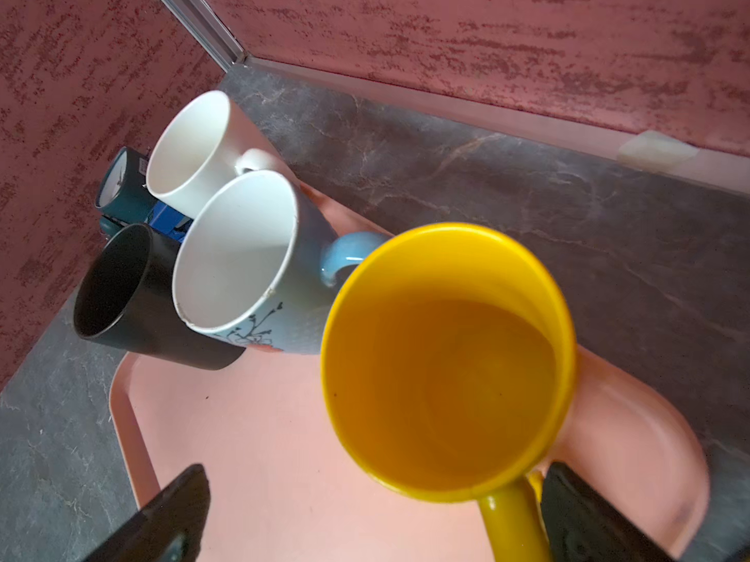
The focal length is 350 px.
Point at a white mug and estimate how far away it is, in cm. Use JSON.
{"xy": [225, 152], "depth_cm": 21.9}
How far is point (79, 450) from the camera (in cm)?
35.8
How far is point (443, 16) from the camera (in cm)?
23.9
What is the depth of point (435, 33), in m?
0.258
